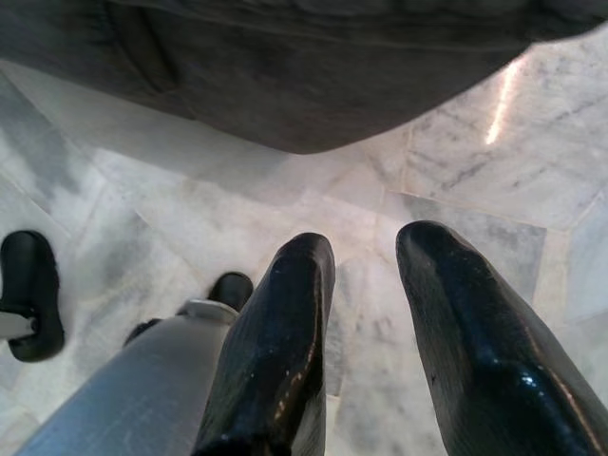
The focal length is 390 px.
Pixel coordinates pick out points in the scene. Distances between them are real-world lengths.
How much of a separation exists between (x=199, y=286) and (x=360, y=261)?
0.877 feet

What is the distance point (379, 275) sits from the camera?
650 millimetres

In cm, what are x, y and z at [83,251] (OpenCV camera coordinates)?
(-34.3, 4.1, 58.7)

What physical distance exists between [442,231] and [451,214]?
0.632 m

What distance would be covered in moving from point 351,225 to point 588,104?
0.515m

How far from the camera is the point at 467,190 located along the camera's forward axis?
0.682 m

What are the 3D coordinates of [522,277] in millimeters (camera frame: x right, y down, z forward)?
(394, 97, 699)

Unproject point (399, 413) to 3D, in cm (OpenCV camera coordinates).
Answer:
(15.9, 32.2, 65.3)

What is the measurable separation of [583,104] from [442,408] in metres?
0.859

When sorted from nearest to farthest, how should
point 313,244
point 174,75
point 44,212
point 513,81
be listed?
point 313,244 < point 174,75 < point 44,212 < point 513,81

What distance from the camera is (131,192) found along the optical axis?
60.0 centimetres

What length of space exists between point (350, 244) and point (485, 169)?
0.935 ft

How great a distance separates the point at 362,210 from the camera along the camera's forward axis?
650 millimetres

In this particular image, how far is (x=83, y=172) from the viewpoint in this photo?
23.20 inches

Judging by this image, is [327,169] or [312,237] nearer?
[312,237]

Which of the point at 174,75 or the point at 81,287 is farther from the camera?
the point at 81,287

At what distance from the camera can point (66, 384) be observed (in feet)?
1.923

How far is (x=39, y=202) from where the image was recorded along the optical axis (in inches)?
22.77

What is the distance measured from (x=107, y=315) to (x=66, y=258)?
0.108 meters

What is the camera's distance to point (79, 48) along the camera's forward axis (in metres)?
0.267

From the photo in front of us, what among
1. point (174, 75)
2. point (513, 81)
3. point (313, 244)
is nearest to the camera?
point (313, 244)

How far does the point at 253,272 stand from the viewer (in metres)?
0.626
